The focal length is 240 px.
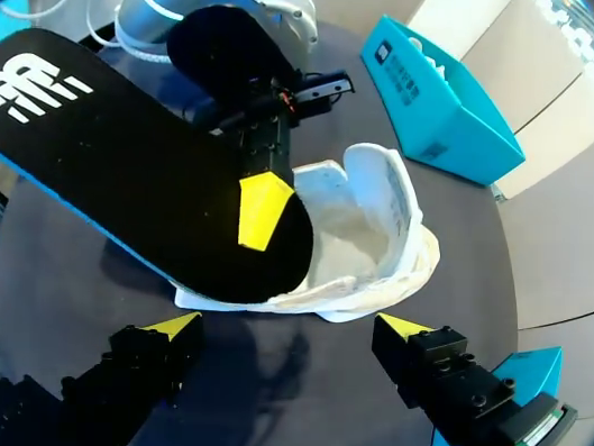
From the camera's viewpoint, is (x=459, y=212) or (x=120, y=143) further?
(x=459, y=212)

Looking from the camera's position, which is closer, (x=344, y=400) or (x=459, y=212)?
(x=344, y=400)

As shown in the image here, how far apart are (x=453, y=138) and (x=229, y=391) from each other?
0.449 m

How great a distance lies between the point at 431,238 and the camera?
230 mm

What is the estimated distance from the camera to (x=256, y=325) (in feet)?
0.680

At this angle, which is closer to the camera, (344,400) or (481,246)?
(344,400)

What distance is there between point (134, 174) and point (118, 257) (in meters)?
0.173

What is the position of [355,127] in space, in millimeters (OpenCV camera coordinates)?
(95, -154, 354)

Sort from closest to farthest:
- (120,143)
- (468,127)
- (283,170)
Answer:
(120,143) → (283,170) → (468,127)

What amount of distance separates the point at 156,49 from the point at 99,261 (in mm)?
420

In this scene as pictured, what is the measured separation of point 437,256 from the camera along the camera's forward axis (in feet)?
0.752

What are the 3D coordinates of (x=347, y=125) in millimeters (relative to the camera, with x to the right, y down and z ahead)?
(81, -156, 350)

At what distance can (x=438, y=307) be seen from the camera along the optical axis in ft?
0.900

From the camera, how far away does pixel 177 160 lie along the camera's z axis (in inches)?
3.62

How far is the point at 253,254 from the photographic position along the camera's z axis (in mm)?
124

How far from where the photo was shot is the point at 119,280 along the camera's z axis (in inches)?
7.11

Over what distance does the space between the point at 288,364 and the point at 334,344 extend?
0.052 metres

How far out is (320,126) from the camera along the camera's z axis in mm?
330

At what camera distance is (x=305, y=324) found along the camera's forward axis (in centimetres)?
22.1

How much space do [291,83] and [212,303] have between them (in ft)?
0.608

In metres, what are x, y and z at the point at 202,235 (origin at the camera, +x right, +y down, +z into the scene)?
(-0.041, 0.005, 0.098)

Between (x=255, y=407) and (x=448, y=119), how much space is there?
0.428 metres

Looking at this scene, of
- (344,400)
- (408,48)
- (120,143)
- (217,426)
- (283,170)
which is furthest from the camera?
(408,48)
